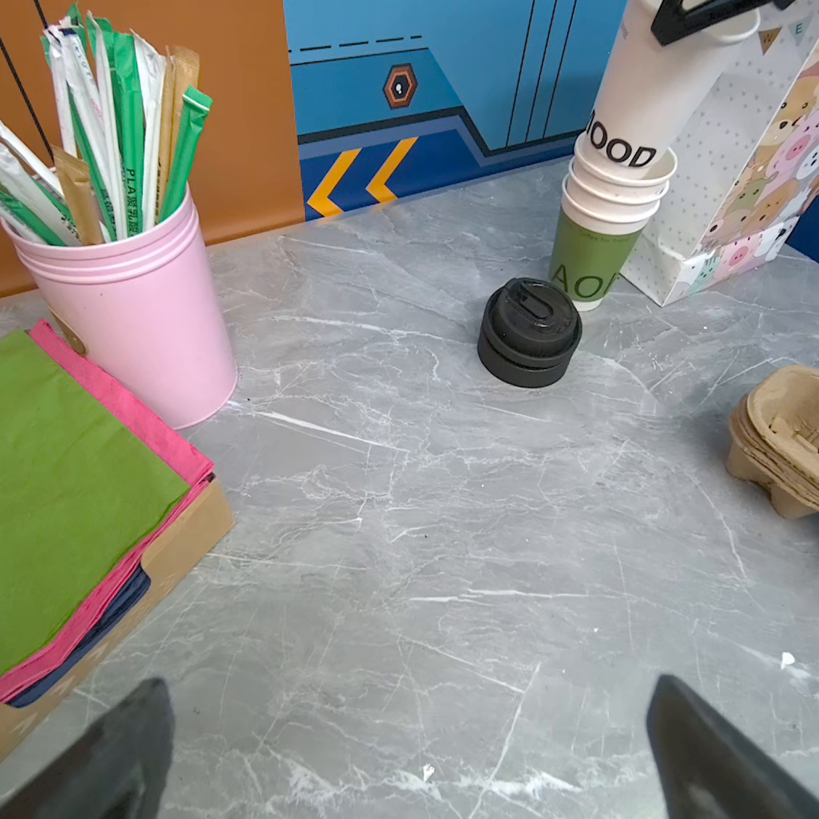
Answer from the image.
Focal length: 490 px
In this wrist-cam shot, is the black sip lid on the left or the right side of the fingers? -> Right
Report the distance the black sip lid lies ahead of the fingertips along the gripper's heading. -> Approx. 346 mm
